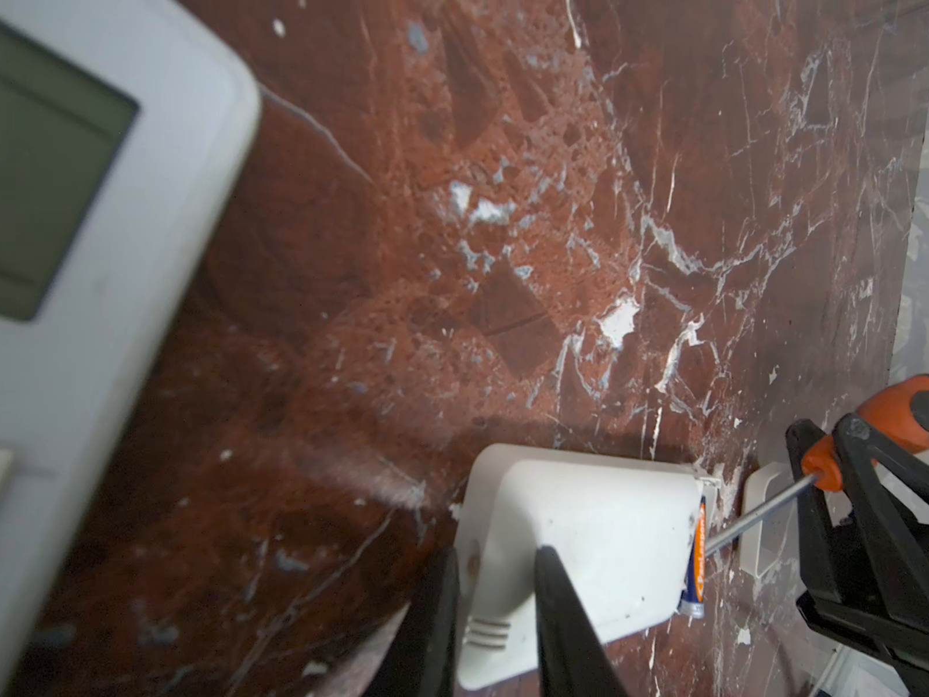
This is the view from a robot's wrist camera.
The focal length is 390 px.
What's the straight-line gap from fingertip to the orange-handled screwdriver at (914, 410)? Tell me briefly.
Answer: The orange-handled screwdriver at (914, 410) sits 0.236 metres from the gripper's fingertips.
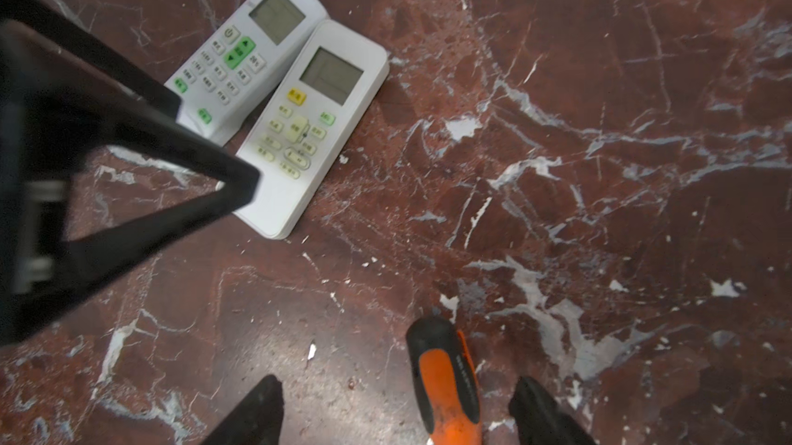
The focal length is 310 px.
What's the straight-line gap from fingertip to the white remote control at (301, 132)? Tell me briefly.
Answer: The white remote control at (301, 132) sits 0.152 metres from the gripper's fingertips.
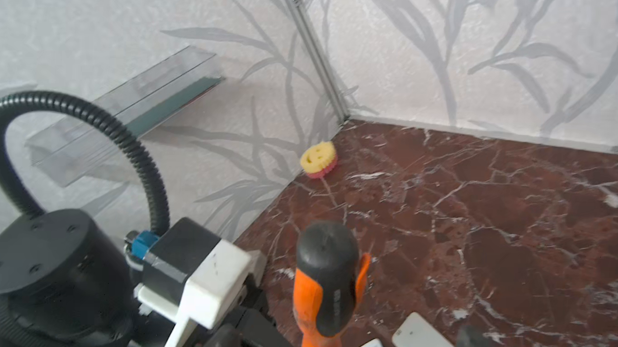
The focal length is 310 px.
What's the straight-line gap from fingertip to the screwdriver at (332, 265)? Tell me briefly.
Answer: The screwdriver at (332, 265) sits 0.030 metres from the gripper's fingertips.
